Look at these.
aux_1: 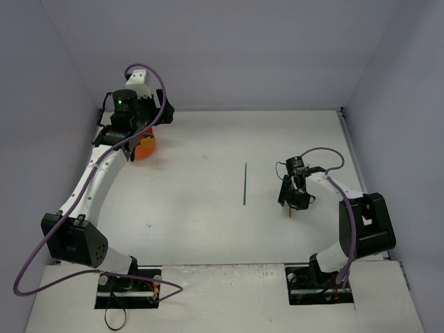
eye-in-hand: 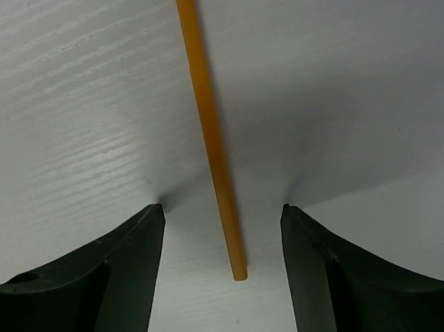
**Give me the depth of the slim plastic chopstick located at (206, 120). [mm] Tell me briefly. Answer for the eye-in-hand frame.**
127 millimeters, roughly.

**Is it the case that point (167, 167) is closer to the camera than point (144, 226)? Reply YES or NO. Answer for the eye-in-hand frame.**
NO

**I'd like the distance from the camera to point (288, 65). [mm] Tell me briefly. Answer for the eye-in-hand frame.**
About 117 millimeters from the camera.

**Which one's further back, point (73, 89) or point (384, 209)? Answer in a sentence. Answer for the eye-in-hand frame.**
I'd go with point (384, 209).

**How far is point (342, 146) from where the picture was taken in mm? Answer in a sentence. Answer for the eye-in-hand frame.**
It's about 134 millimeters away.

